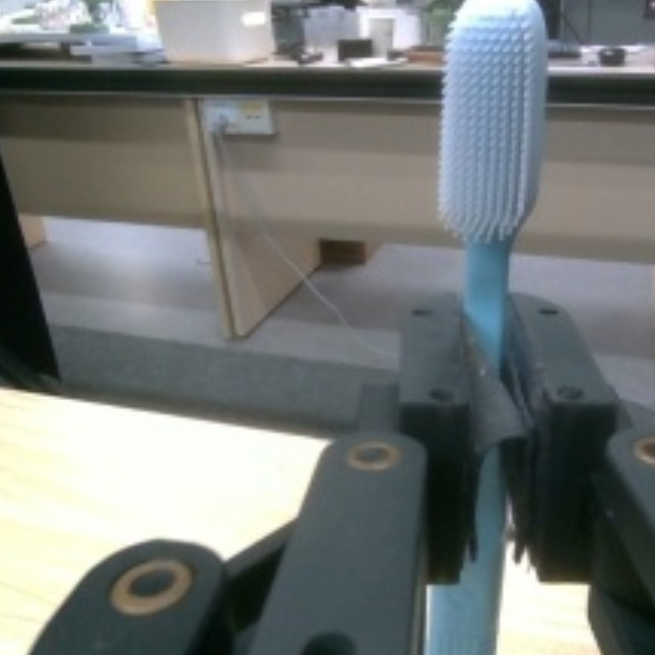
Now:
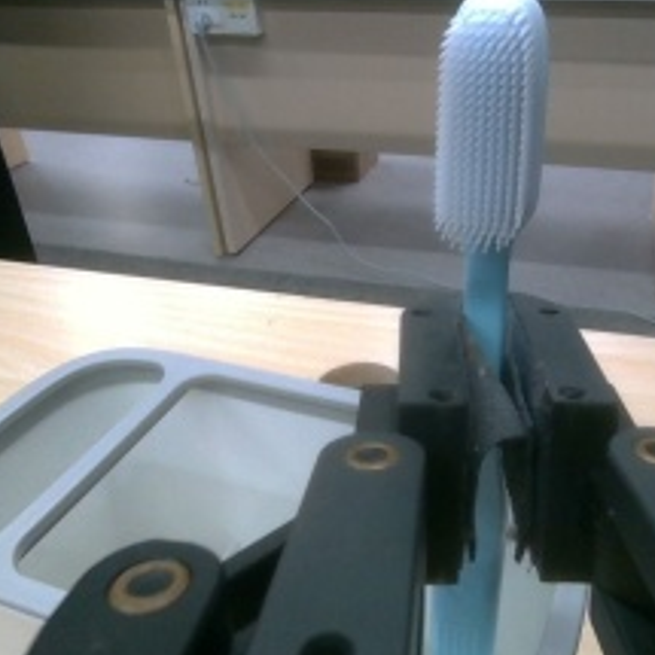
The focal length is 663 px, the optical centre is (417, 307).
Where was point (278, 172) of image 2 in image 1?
[286, 259]
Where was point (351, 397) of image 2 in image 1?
hidden
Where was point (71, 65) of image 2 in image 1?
[93, 158]
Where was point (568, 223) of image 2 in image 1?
[569, 307]
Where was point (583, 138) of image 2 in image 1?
[581, 232]
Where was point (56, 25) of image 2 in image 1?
[81, 123]
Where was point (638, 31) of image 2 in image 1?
[631, 136]
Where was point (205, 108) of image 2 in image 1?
[219, 198]
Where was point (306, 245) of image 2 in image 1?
[313, 328]
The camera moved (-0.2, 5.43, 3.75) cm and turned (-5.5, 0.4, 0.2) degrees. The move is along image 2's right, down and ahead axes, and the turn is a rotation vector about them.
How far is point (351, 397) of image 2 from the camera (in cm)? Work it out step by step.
In image 1: hidden, so can't triangulate
Depth by eye ~ 17.5 cm
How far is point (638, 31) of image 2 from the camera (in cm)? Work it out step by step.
In image 1: (631, 136)
Lens distortion: small
Corrected for the turn = (631, 136) rotated by (5.5, -0.4, -0.2) degrees = (632, 66)
Shift in y = 66 - 31 = 35 px
Pixels from centre = 66 - 307 = -241 px
Depth = (focal length * move down - pixels from centre * move ahead) / shift = (663 * 5.43 - (-241) * 3.75) / 35 = (3600.09 - (-903.75)) / 35 = 4503.84 / 35 = 128.7 cm
